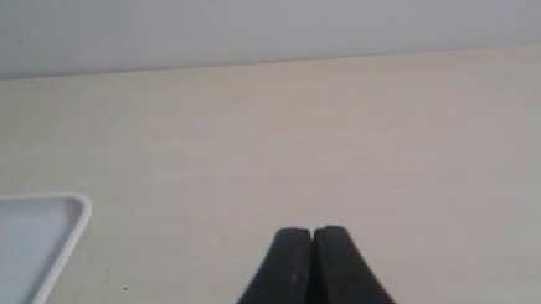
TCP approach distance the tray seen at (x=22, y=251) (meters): 0.277
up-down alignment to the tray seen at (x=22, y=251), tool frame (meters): 0.180 down
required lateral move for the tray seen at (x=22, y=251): left
